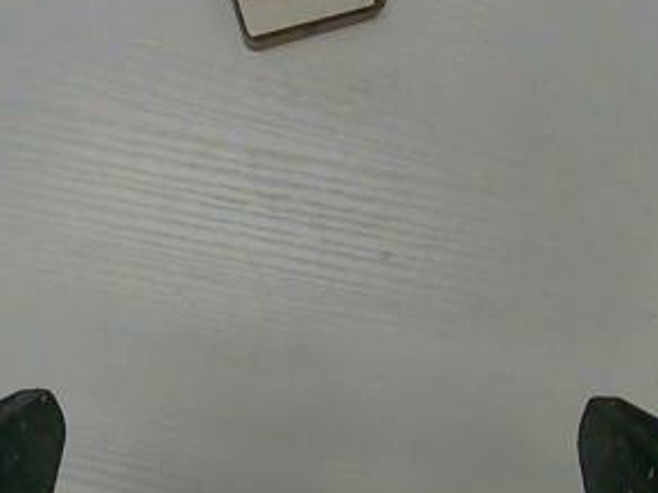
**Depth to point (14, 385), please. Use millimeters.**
302 mm.

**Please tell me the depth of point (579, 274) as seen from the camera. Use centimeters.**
32.1 cm.

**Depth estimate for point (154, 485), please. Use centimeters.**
30.4 cm.

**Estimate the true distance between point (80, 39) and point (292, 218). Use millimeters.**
95 mm.

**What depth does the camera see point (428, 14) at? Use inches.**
12.7 in.

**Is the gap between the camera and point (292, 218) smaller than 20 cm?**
Nope.

